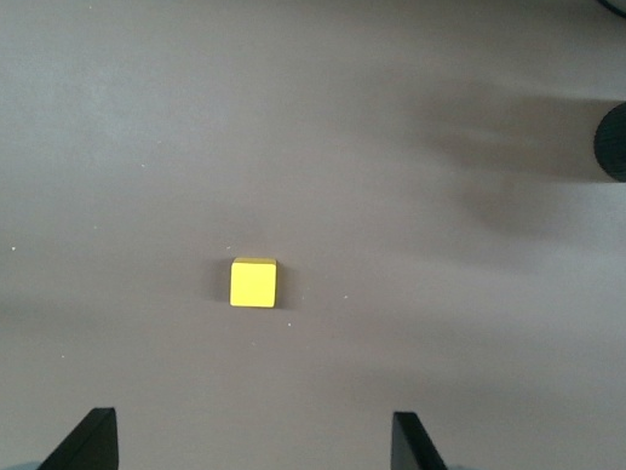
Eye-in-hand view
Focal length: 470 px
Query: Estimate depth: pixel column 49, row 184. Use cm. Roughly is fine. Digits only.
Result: 55
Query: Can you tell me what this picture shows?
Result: A small yellow cube sits on a plain grey surface, with two black gripper fingertips at the bottom edge and a dark rounded object partly in view on the right.
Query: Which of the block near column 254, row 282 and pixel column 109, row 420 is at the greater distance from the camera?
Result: block near column 254, row 282
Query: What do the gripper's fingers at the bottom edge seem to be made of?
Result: They look like they are made of a dark, matte plastic or rubber.
